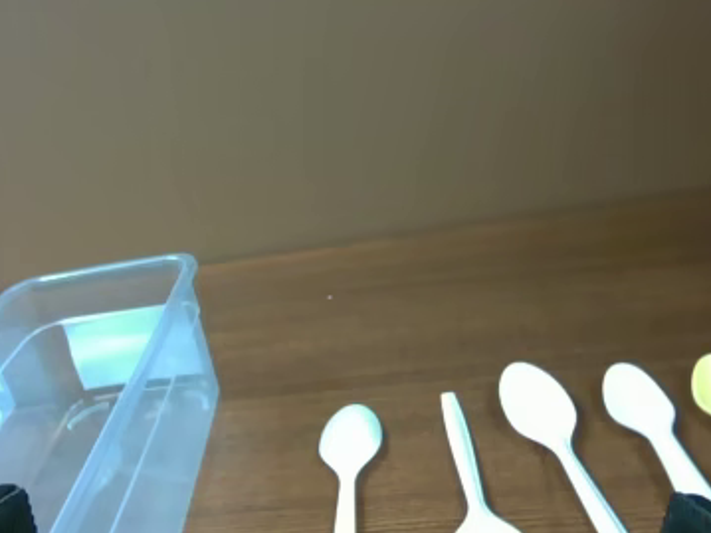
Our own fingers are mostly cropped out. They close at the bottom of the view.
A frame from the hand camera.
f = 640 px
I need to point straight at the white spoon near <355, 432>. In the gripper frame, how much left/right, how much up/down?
0.004 m right and 0.164 m down
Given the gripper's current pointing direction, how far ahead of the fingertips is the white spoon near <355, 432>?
0.235 m
